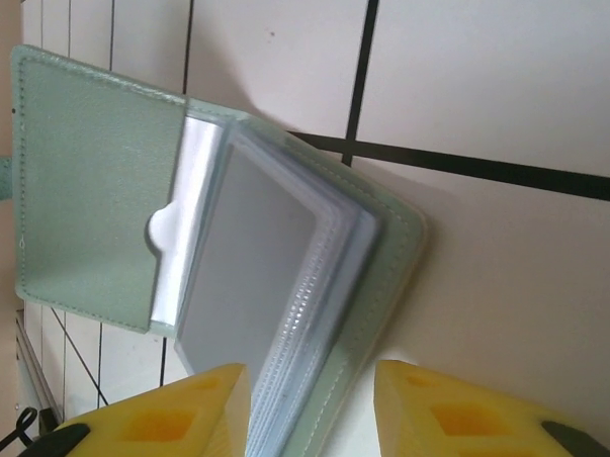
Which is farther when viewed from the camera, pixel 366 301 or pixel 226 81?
pixel 226 81

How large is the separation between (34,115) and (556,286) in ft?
0.520

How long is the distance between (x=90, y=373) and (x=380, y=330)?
290 millimetres

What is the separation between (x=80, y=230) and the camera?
0.489ft

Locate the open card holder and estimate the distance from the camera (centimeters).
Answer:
[91, 181], 14.1 centimeters

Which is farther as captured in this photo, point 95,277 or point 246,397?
point 95,277

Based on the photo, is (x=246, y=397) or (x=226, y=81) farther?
(x=226, y=81)

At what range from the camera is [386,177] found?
0.101 metres

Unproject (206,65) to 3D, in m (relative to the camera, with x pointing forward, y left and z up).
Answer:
(0.161, 0.040, 0.066)

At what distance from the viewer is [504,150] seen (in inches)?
3.15

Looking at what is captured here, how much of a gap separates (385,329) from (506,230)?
0.129 ft

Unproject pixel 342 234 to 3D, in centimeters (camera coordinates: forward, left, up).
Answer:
(9.0, -0.8, -0.1)

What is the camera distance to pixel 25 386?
526 mm

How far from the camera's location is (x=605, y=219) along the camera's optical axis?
0.224 ft

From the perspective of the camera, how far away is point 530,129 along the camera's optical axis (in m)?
0.076

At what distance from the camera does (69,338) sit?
35.1 cm

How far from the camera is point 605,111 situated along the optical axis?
68mm

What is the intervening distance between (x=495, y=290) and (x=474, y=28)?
55mm
